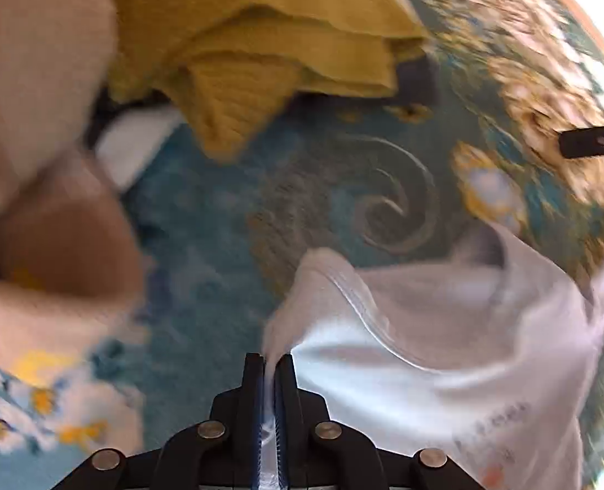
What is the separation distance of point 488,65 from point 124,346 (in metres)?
0.428

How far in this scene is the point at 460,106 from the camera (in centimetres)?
27.0

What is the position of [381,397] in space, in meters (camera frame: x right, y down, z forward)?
(0.040, 0.072, 0.149)

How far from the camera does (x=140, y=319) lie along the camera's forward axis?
20.0 cm

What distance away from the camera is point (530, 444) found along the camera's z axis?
0.165 meters

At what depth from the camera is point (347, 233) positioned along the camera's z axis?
0.229 metres

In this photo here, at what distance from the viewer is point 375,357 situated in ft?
0.471

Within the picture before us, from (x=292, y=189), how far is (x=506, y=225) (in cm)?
18.4

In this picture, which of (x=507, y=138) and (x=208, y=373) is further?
(x=507, y=138)

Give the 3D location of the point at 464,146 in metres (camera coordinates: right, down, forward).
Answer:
(0.140, -0.086, 0.261)

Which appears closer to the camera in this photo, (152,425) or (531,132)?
(152,425)

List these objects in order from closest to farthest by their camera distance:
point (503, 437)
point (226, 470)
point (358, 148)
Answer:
point (226, 470), point (503, 437), point (358, 148)

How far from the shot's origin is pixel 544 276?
0.178 metres

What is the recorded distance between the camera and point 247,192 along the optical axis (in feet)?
0.737

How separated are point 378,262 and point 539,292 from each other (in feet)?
0.371

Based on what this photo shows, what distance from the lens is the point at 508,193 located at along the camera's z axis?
10.21 inches

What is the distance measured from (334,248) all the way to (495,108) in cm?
22.7

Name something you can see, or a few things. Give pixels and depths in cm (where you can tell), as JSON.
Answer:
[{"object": "mustard knit sweater", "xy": [257, 12]}, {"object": "white T-shirt", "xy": [450, 326], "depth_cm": 16.5}, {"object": "teal floral bedspread", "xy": [214, 238], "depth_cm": 21.7}]
